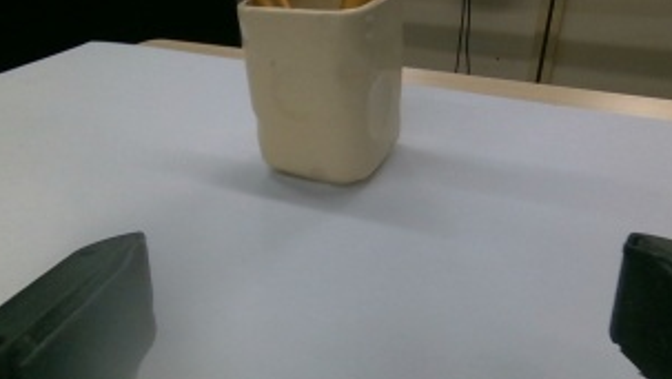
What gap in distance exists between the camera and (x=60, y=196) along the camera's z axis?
32.4 cm

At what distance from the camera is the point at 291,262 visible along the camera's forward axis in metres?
0.251

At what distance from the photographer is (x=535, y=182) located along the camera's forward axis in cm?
30.1

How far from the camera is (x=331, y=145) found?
11.44 inches

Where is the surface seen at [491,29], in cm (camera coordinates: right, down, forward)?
(45.9, -47.1, 144.9)

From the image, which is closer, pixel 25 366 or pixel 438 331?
pixel 25 366

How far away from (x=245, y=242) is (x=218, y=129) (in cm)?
15.8

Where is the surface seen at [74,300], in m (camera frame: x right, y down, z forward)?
(-0.037, 0.016, 0.067)

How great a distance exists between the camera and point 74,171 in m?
0.351

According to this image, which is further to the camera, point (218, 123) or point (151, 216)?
point (218, 123)

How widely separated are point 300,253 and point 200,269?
0.053m

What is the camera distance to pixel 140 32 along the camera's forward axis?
1.249 meters

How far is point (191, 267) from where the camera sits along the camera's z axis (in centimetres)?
25.3

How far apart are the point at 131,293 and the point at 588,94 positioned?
1.617ft

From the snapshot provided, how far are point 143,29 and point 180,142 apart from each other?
3.330ft

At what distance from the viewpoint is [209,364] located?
199 mm

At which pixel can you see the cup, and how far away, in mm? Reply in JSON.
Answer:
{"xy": [322, 76], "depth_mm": 269}

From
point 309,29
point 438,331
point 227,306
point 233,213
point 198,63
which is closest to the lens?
point 438,331
